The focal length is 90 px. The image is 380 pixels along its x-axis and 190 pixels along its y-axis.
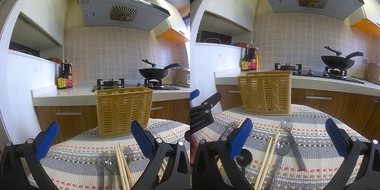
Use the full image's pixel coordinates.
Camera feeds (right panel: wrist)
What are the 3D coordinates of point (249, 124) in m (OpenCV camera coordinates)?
(-0.044, 0.036, 0.101)

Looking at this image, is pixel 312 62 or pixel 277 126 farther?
pixel 312 62

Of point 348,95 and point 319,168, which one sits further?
point 348,95

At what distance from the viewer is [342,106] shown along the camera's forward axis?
17.61 inches

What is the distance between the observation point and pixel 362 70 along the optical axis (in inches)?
32.47

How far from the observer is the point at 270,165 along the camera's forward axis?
5.50 inches

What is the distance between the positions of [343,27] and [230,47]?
4.181ft

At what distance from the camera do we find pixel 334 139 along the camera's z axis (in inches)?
2.94

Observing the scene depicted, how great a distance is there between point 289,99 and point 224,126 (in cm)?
24.3

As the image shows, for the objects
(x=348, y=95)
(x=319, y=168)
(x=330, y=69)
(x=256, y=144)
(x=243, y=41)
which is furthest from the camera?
(x=243, y=41)

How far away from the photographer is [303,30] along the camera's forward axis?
803mm

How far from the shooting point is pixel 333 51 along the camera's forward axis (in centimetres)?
59.9

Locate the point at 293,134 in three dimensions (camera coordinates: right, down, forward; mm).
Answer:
(21, 108, 226)

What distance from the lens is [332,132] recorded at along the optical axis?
0.082 meters

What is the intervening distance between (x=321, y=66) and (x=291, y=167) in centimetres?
99.7

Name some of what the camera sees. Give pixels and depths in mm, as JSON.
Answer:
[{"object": "upright yellow slatted basket", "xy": [266, 93], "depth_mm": 284}, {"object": "black spoon", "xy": [244, 157], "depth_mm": 141}]

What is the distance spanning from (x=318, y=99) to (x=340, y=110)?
166mm

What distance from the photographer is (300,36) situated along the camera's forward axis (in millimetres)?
838
